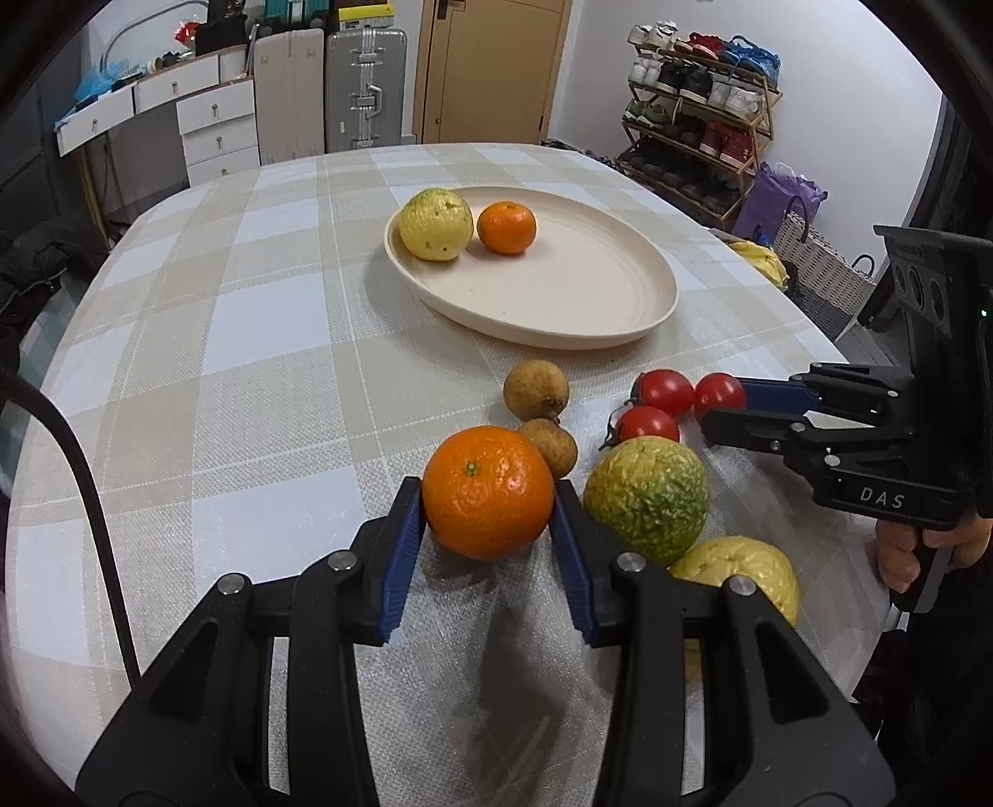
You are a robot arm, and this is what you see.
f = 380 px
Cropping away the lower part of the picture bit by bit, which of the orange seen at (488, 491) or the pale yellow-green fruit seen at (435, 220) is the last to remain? the pale yellow-green fruit
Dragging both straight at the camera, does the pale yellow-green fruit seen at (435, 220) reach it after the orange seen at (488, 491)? yes
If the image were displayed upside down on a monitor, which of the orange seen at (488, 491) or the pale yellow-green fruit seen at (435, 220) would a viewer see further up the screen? the orange
